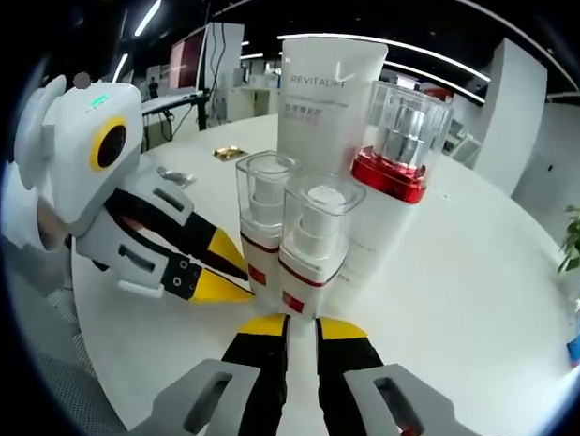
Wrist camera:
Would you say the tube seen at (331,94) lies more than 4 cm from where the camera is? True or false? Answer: true
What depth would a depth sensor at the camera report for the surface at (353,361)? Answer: 5.9 cm
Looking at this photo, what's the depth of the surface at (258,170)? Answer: 8.2 cm
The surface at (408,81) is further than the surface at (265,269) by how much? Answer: 314.3 cm
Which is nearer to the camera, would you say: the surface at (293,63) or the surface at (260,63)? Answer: the surface at (293,63)
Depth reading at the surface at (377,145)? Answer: 8.3 cm
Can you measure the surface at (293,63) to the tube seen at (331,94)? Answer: 3.0 cm
